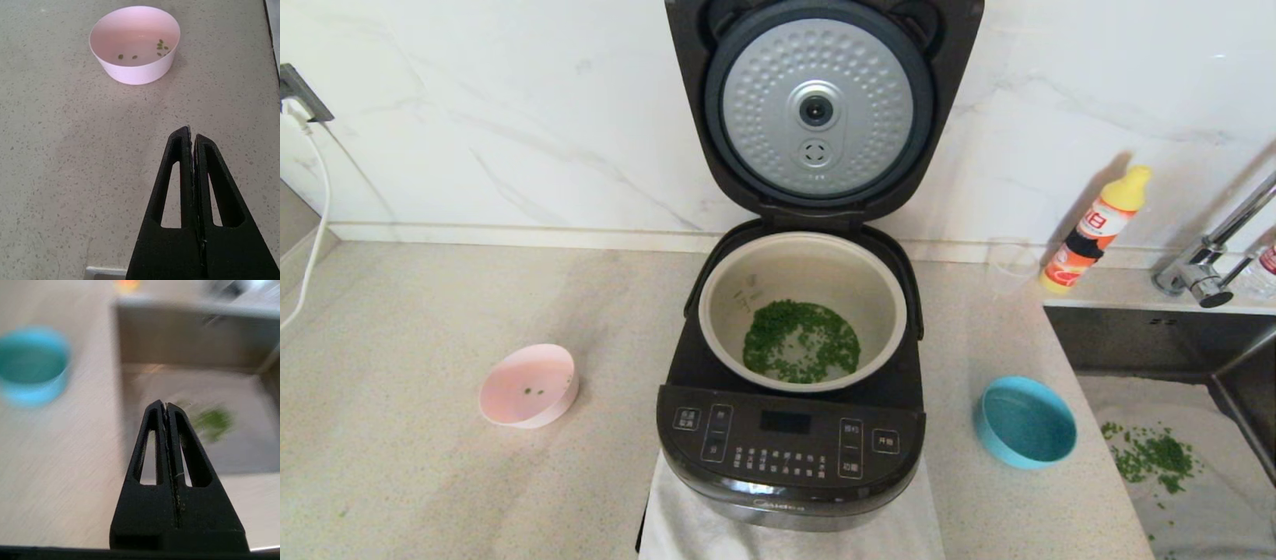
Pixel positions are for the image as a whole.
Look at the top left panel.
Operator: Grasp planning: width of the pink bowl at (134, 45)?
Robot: about 12.2 cm
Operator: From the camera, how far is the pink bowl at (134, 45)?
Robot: about 45.0 cm
